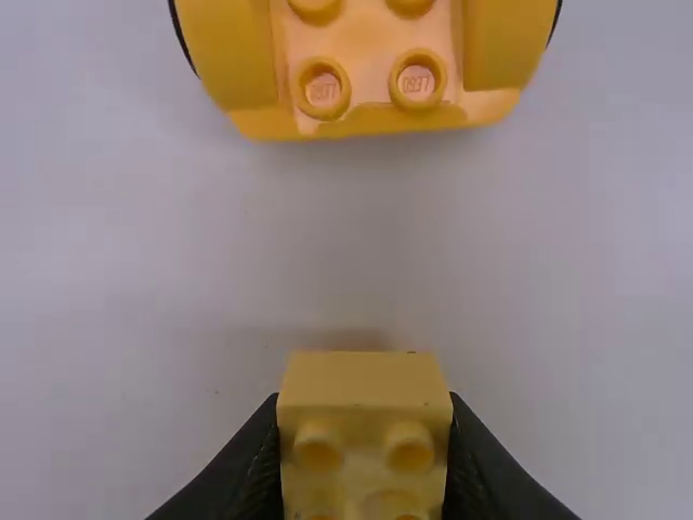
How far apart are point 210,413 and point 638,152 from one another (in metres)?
0.121

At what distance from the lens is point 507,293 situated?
0.101 m

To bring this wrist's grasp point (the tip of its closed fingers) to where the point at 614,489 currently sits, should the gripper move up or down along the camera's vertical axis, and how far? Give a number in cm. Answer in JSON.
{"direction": "down", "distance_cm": 2.5}

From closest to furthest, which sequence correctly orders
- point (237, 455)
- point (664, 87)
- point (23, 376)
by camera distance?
point (237, 455) → point (664, 87) → point (23, 376)

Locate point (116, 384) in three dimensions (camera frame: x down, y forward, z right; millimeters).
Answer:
(31, 110, -63)

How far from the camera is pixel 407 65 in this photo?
0.070m

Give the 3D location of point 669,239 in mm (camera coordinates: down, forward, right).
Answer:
(-6, 96, 72)

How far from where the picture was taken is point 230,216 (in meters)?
0.099

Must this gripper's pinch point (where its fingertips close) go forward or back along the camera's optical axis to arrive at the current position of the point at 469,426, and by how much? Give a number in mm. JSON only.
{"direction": "back", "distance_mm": 20}

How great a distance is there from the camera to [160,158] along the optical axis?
0.097m

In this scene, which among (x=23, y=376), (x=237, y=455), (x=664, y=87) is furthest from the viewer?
(x=23, y=376)

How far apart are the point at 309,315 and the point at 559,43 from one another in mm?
82

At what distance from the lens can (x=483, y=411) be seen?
0.354 ft

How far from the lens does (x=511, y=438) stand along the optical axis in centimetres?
10.9

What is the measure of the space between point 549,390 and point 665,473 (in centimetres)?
4.0

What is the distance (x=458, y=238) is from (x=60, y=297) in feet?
0.326

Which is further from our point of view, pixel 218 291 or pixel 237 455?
pixel 218 291

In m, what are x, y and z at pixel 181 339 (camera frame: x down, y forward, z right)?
(0.019, 0.106, -0.044)

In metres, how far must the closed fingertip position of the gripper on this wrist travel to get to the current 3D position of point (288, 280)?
0.036

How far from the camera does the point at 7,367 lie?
0.362ft

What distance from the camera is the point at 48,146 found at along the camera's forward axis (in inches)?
3.82

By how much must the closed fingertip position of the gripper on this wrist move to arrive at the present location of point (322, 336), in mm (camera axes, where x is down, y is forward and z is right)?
(-17, 10, -9)

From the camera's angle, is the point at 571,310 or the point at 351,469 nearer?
the point at 351,469

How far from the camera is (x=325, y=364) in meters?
0.087

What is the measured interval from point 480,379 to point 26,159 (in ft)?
0.397

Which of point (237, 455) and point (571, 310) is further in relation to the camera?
point (571, 310)

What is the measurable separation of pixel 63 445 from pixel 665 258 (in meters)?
0.162
